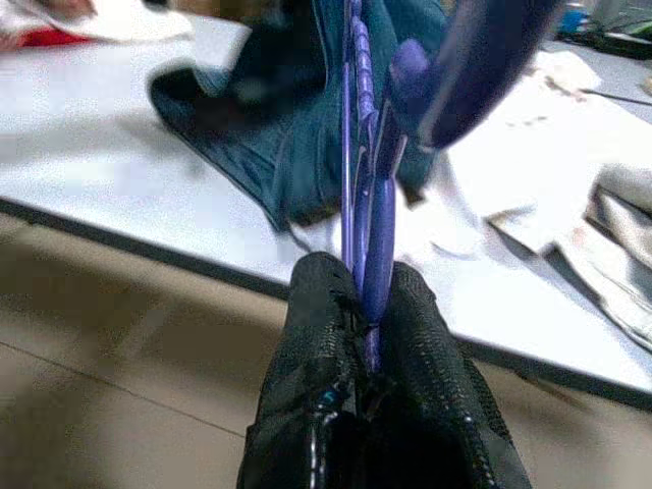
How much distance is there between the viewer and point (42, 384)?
2.844ft

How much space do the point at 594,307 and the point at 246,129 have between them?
0.263 meters

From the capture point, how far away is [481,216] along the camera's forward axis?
0.885ft

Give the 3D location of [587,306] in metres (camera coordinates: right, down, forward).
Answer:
(0.156, 0.038, 0.248)

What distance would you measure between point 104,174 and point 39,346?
2.847ft

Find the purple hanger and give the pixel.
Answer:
(371, 204)

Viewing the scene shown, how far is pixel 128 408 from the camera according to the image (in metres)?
0.852

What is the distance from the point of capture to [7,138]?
298 mm

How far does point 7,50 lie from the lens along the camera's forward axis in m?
0.433

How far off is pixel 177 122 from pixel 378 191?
298mm

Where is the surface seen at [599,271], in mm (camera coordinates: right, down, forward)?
(173, 18, 261)

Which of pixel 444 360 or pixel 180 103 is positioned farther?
pixel 180 103

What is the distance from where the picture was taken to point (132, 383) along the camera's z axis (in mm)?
889

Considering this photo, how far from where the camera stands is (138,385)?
0.887m

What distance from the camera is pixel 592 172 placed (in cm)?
29.5

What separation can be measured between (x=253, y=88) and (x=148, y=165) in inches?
3.82

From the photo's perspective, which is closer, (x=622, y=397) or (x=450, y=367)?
(x=450, y=367)

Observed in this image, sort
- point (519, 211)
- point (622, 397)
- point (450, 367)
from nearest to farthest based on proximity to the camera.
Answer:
point (450, 367), point (622, 397), point (519, 211)
